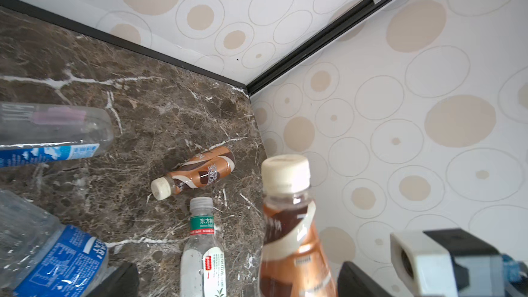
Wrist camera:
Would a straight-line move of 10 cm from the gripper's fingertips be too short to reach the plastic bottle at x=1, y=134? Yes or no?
Yes

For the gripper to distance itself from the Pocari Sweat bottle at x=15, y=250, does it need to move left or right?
Right

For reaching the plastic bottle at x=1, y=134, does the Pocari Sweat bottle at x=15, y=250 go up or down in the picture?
Up

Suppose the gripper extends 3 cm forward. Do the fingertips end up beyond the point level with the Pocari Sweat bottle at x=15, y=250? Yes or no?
No

